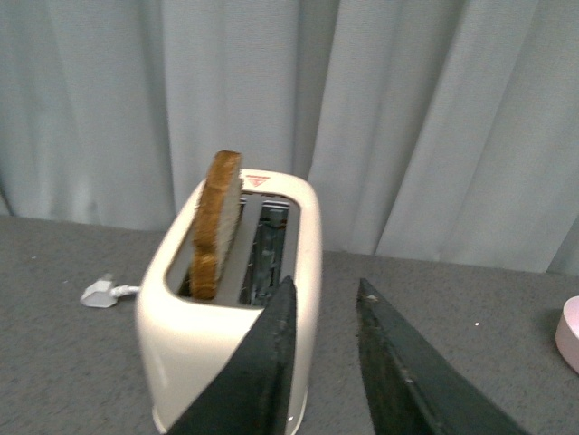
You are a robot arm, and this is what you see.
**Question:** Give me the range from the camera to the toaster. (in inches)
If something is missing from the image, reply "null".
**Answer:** Approximately 8.9 inches.

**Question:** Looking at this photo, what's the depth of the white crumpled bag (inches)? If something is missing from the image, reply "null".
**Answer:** null

